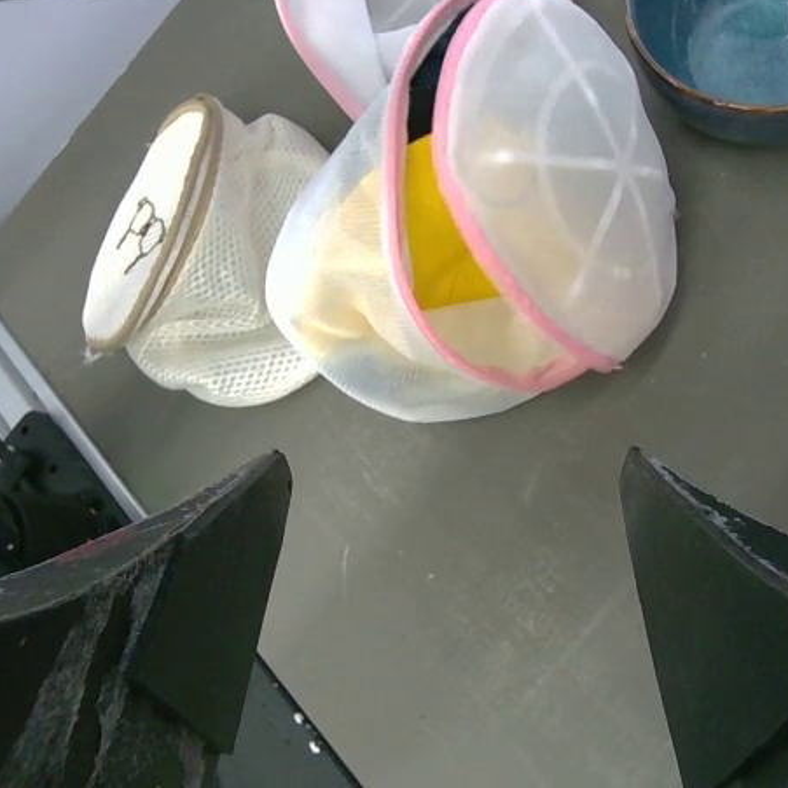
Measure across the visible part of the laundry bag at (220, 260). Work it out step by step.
Physical size ≈ 17.7 cm
Opposite edges: (184, 388), (262, 118)
Size in pixels = √((262 − 184)² + (388 − 118)²) = 281 px
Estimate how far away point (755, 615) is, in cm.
8.3
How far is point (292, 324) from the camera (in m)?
0.312
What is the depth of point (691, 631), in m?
0.105
